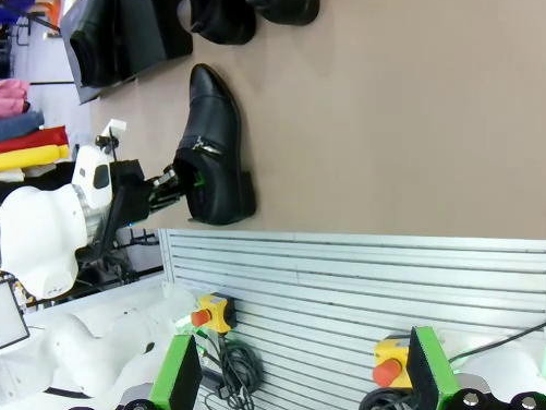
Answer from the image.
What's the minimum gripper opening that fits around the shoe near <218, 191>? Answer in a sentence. I'd estimate 10.1 cm.
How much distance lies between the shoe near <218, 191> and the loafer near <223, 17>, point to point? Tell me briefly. roughly 25.8 cm
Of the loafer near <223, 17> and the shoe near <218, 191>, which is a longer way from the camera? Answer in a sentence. The more distant is the shoe.
